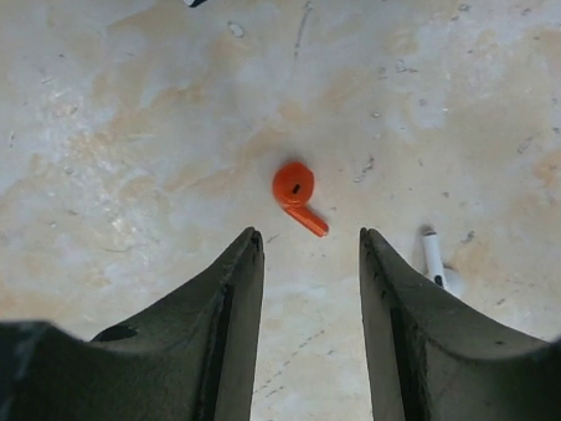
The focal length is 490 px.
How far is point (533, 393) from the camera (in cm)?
3.7
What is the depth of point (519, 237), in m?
0.201
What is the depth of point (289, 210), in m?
0.184
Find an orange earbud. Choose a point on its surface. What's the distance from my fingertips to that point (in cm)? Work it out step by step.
Where the fingertips would meet: at (312, 242), depth ≈ 14.9 cm
Orange earbud: at (293, 184), depth ≈ 18.1 cm
Ahead = object depth − fingertip depth = 18.1 − 14.9 = 3.2 cm
Right of the fingertips ≈ -0.7 cm
Down from the fingertips ≈ -1.7 cm
Total distance = √(ahead² + right² + down²) = √(3.2² + (-0.7)² + (-1.7)²) = 3.7 cm
